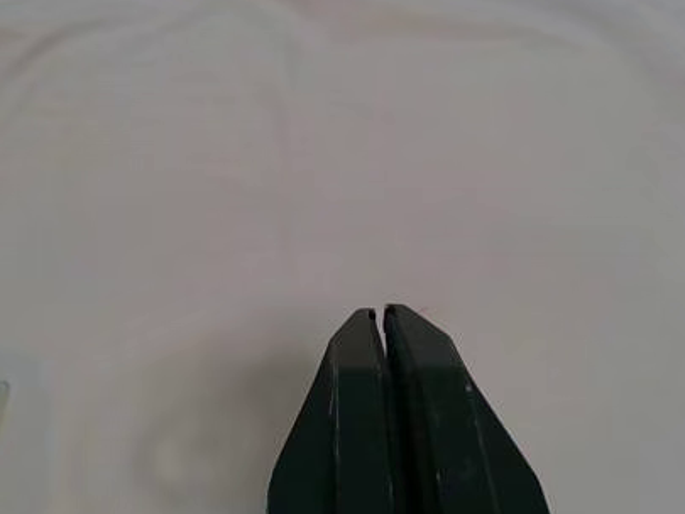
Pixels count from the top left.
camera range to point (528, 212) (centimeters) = 33.3
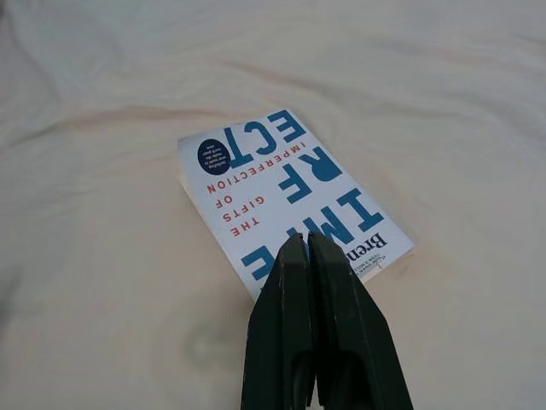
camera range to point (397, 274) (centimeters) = 29.2
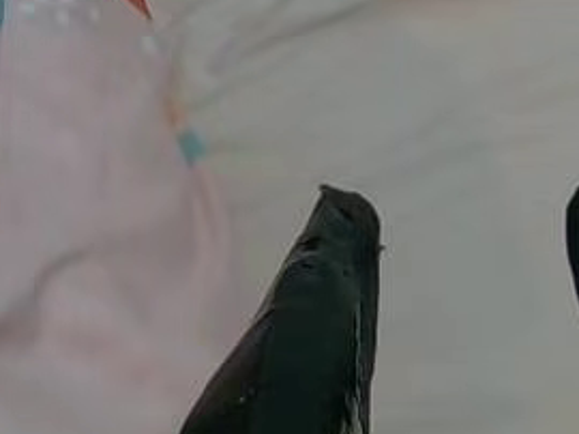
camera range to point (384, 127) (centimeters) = 43.2
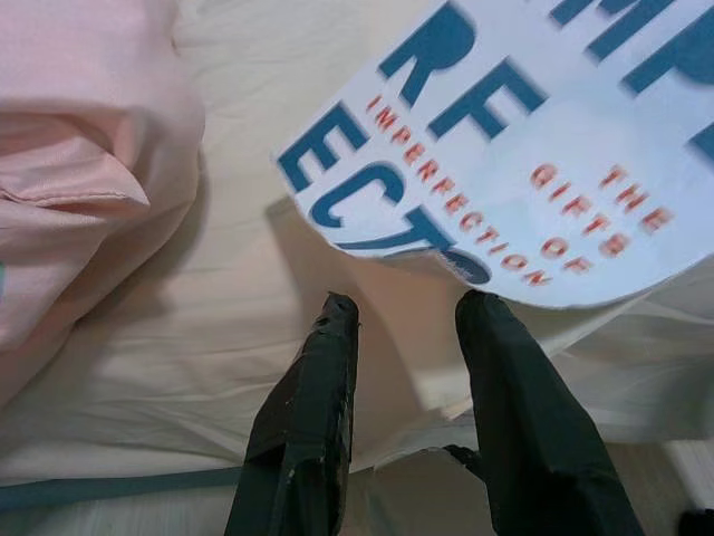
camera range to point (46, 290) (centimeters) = 15.0
